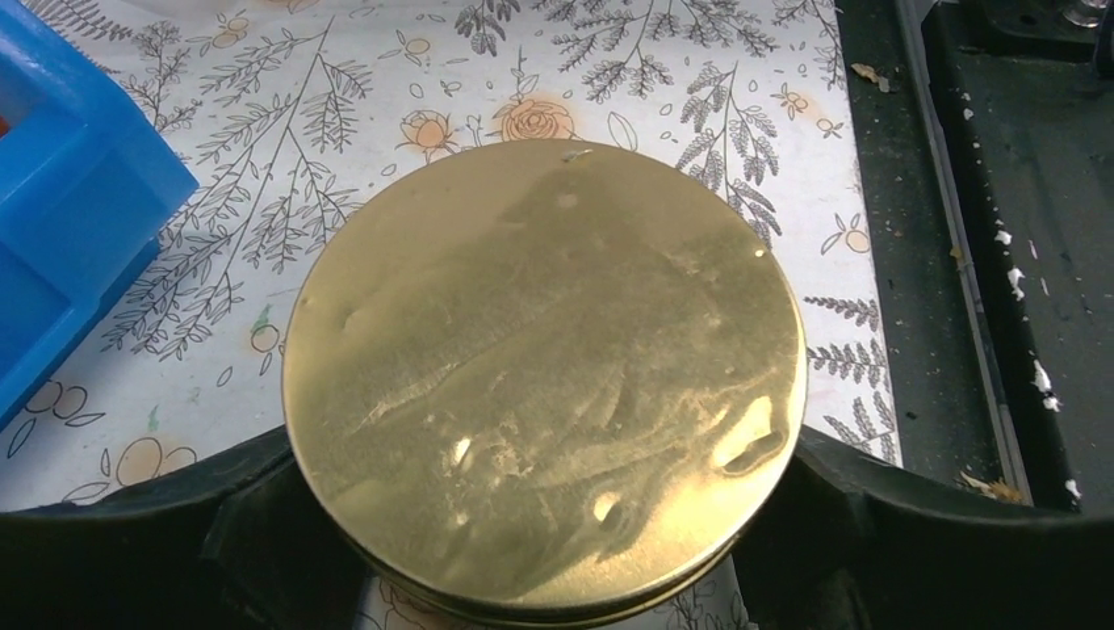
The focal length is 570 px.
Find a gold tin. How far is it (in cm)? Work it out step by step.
Position in the image: (543, 366)
Endpoints: (357, 544), (736, 213)
Apparent size = √((736 − 357)² + (544 − 213)²) = 503 px
Physical size ≈ 7.7 cm
Distance = focal length × physical size ÷ apparent size = 570 × 7.7 ÷ 503 = 8.7 cm
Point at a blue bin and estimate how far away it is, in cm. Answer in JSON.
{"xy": [99, 183], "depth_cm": 13.0}
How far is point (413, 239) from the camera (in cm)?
9.4
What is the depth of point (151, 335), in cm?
16.1
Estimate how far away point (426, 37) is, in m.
0.225
